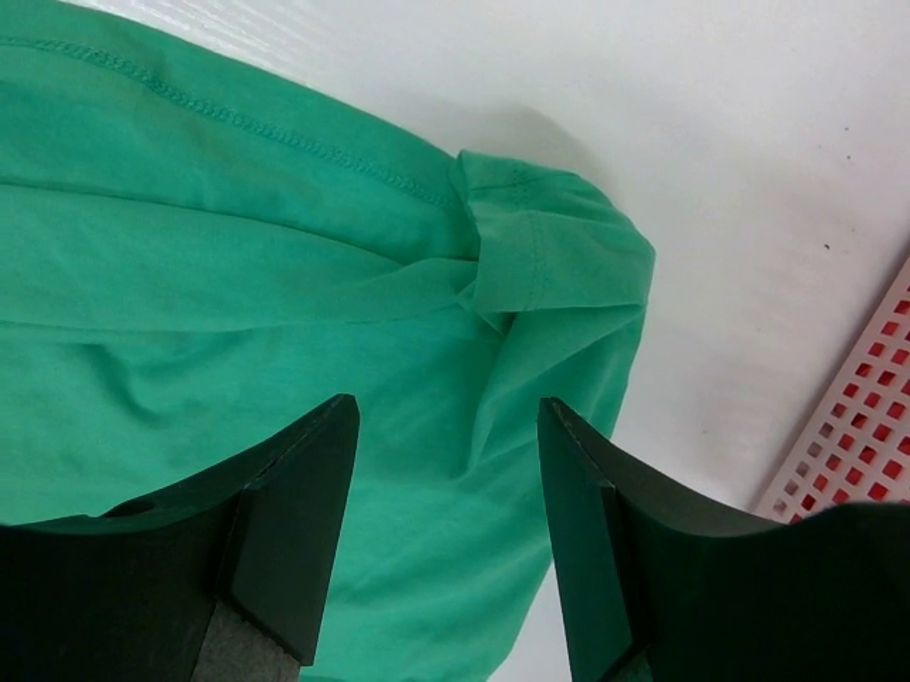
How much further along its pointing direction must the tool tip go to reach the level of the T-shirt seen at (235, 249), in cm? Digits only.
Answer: 5.9
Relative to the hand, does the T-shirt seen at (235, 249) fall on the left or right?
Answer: left
